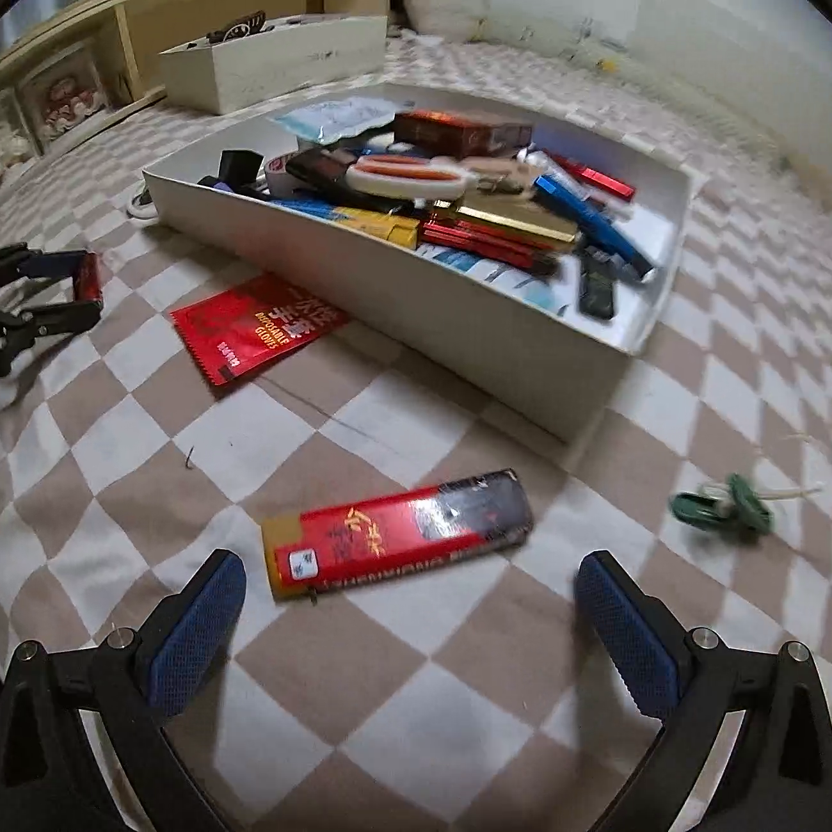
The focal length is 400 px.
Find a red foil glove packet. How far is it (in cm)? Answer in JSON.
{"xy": [258, 326], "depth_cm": 15.2}
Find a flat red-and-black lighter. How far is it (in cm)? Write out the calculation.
Location: (397, 531)
Edges: (390, 495), (406, 573)
Size in pixels = √((406 − 390)² + (573 − 495)²) = 80 px
True size ≈ 2.3 cm
Distance = focal length × true size ÷ size in pixels = 400 × 2.3 ÷ 80 = 11.5 cm
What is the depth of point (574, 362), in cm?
10.5
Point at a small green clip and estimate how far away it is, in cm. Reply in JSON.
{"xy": [723, 508], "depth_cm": 11.3}
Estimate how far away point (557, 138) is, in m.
0.243
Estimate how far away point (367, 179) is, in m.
0.142
